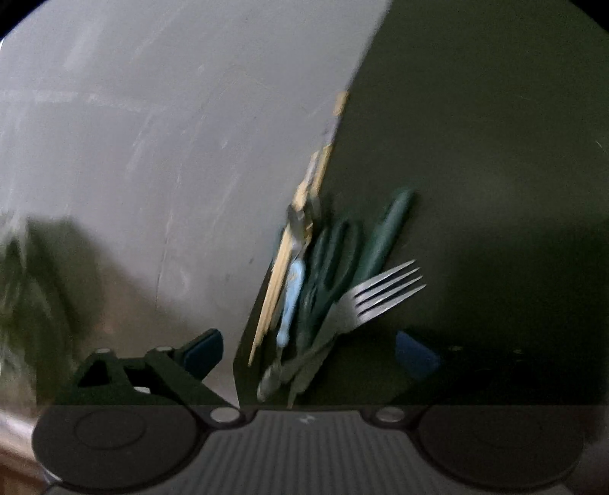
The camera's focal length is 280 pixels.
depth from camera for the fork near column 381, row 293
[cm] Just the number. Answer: 17.6
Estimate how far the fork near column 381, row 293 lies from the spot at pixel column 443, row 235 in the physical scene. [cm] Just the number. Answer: 5.6
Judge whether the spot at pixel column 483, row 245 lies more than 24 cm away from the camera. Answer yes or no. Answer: no
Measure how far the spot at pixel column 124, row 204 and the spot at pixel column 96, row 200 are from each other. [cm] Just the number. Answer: 3.6
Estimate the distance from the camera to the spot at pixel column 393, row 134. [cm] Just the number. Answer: 18.5
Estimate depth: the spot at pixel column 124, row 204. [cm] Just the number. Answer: 25.8
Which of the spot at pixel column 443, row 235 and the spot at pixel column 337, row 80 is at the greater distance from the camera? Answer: spot at pixel column 337, row 80
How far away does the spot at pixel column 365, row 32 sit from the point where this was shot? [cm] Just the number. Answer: 22.9
